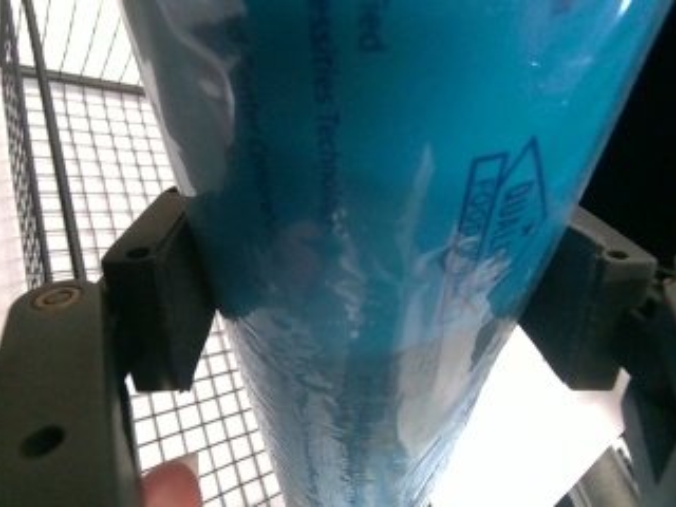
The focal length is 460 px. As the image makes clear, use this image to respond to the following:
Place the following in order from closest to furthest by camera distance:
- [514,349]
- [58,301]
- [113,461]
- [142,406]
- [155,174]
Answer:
[113,461] → [58,301] → [142,406] → [155,174] → [514,349]

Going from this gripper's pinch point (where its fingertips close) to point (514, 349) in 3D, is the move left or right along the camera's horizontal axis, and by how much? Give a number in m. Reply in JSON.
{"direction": "right", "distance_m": 0.188}

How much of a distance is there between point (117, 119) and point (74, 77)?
0.04 meters

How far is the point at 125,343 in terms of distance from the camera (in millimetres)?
79

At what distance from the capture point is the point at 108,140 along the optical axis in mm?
309

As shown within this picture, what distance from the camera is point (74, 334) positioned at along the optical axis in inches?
2.57

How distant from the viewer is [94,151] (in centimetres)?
29.9

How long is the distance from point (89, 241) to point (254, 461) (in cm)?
16.1

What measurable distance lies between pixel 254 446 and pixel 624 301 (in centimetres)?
24.1

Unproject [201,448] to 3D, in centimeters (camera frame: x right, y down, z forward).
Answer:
(-7.6, 10.8, 25.3)

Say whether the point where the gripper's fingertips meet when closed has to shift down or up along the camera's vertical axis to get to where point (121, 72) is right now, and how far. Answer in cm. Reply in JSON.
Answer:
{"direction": "up", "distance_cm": 13.1}

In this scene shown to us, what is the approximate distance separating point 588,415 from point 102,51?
606 mm

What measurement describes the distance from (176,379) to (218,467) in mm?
200

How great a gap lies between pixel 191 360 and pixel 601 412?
0.60 metres

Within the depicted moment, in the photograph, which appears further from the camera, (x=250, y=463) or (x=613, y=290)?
(x=250, y=463)

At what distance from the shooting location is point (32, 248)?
22.2 centimetres

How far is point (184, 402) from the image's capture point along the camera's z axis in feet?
0.84

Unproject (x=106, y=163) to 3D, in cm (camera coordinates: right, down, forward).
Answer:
(-15.2, -5.9, 29.9)

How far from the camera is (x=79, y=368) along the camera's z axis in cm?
6.0

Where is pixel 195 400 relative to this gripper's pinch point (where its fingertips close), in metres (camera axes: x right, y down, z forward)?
(-0.086, 0.089, 0.154)

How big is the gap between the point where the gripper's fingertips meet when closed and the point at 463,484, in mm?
328

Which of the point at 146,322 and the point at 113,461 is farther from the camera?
the point at 146,322

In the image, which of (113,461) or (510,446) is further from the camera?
(510,446)

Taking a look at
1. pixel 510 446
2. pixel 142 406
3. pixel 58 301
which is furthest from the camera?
pixel 510 446

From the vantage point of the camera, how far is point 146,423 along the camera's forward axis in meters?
0.24

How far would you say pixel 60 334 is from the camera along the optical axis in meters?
0.07

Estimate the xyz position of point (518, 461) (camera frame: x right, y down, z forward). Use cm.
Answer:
(16.3, 18.8, 41.3)
